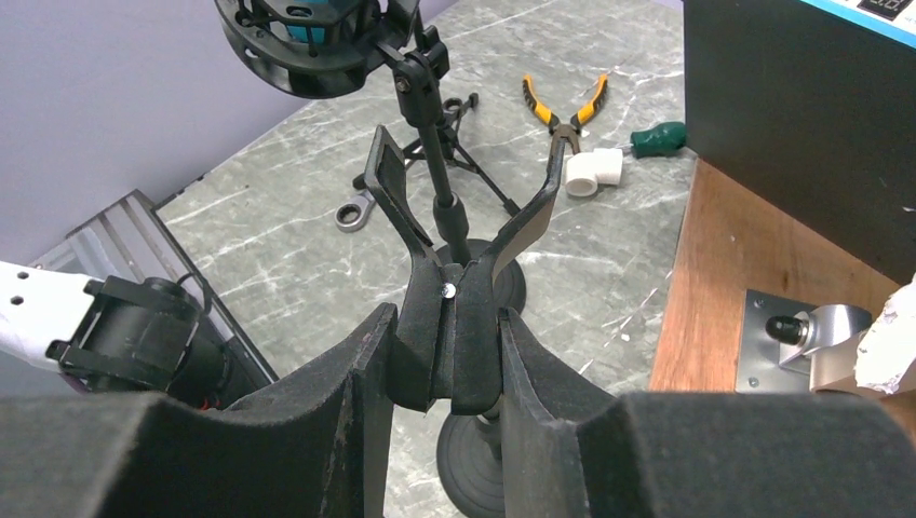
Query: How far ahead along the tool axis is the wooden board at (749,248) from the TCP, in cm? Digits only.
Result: 21.3
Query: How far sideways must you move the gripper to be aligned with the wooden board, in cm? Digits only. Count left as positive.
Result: -27.6
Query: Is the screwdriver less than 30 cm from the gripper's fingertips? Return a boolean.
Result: false
